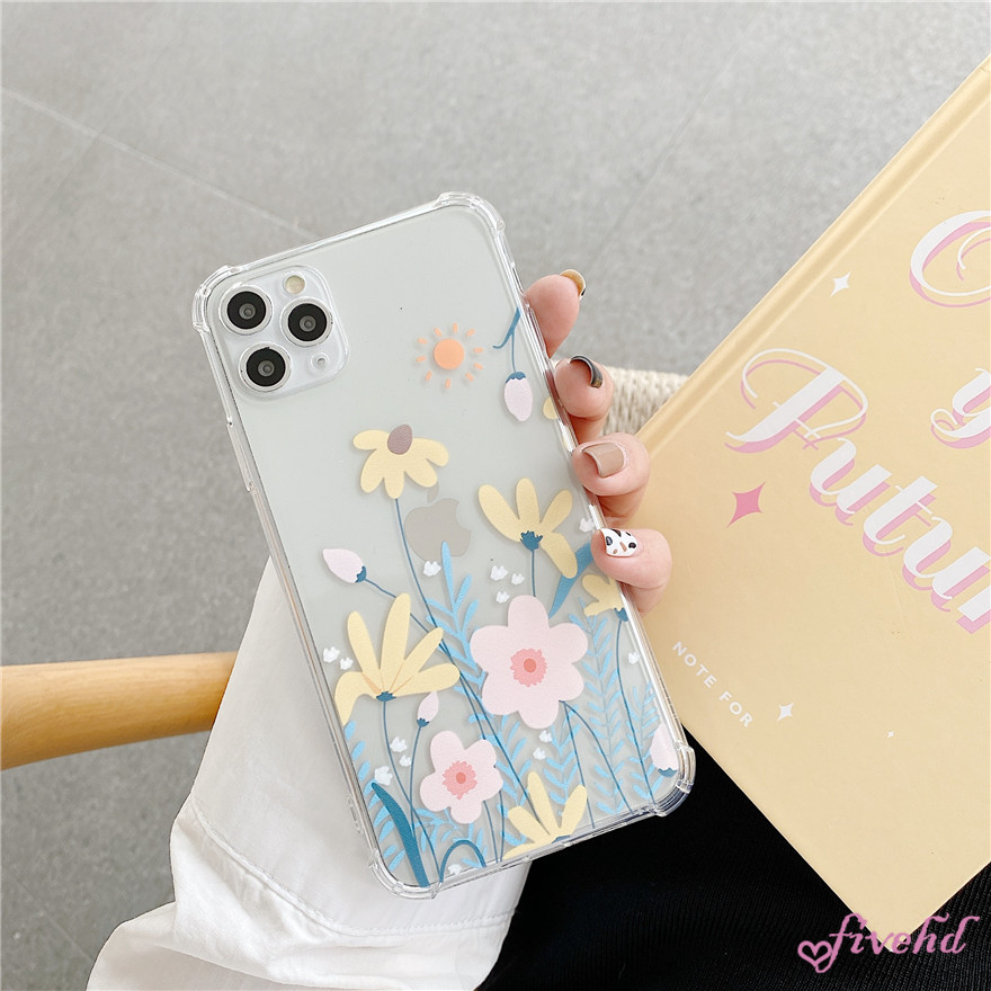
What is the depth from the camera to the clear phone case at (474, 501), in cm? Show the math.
Edge pixels: (340, 238), (550, 853)
Actual size across the line of sight ~ 15.5 cm
Size in pixels = sqrt((550 - 340)**2 + (853 - 238)**2) = 650 px
Focal length ~ 990 px
Distance = focal length * actual size / size in pixels = 990 * 15.5 / 650 = 23.6 cm
